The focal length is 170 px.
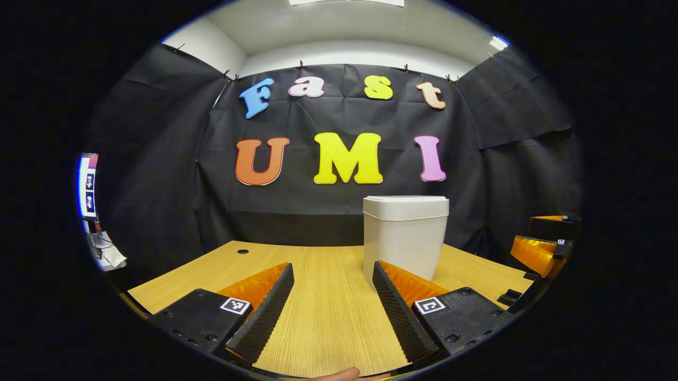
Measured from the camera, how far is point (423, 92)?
84.8 cm

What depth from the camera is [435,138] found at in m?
0.803

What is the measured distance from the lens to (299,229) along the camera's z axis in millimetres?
751

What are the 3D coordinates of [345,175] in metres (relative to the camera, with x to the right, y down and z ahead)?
(0.040, -0.099, 0.794)

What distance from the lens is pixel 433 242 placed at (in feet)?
1.070

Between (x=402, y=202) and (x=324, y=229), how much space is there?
513 millimetres

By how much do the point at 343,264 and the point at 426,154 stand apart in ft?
2.440

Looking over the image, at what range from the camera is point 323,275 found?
45.4cm

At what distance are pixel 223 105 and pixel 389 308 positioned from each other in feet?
3.978

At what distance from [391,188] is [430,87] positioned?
930 millimetres

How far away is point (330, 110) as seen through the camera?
2.661 ft

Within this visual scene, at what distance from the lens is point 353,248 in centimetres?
72.7

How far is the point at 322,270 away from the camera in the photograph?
0.497 m

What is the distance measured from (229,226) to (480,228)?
1389 millimetres

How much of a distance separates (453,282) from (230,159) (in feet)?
3.568

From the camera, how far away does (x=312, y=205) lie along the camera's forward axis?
766 millimetres

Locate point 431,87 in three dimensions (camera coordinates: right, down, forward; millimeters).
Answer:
(677, -867, 833)

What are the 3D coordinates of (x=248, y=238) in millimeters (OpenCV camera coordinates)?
(-440, 250, 729)
